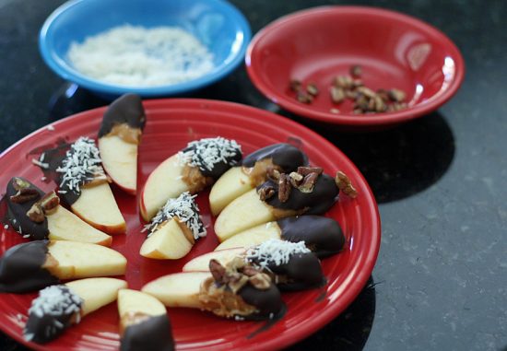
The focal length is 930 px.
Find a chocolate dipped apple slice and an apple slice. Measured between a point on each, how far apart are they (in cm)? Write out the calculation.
Chocolate dipped apple slice: pixel (221, 291), depth ≈ 47.1 cm
Apple slice: pixel (294, 232), depth ≈ 50.7 cm
Difference in the image plane ≈ 4.7 cm
Depth difference = 50.7 - 47.1 = 3.6 cm
Distance = √(difference in the image plane² + depth difference²) = √(4.7² + 3.6²) = 5.9 cm
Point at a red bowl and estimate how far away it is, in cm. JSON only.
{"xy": [348, 47], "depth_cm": 71.5}
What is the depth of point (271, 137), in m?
0.584
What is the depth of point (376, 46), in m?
0.710
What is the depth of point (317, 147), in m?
0.571
